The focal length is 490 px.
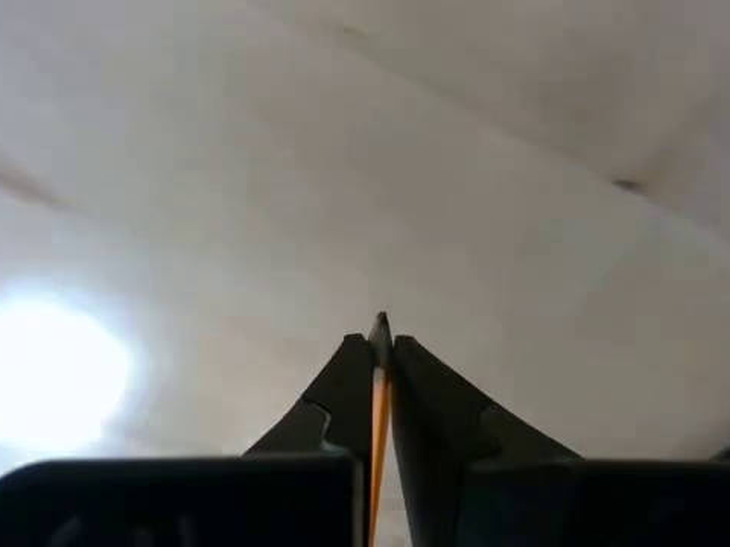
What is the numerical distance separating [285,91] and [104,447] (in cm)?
16.8

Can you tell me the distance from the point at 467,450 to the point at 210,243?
101mm

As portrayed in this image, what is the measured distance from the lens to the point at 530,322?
15.0 centimetres

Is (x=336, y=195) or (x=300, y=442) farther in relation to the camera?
(x=336, y=195)

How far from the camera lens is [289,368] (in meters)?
0.17

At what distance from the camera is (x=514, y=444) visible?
0.06 metres

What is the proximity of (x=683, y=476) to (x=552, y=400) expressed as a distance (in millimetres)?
143

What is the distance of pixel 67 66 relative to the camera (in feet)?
0.37

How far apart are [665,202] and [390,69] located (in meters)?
0.08

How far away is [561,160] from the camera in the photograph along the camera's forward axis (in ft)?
0.40

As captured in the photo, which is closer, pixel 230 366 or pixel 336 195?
pixel 336 195

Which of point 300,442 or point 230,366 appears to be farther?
point 230,366

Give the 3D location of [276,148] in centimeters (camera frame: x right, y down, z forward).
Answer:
(-2.2, -3.1, 12.2)

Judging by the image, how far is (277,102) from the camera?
11.5cm

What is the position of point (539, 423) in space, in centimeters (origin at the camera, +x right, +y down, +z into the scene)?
(6.2, 5.3, 17.7)

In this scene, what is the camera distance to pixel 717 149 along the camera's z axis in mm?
118

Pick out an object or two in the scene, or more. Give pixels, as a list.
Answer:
- orange pencil [379, 441]

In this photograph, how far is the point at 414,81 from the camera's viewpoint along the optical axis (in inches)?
4.38
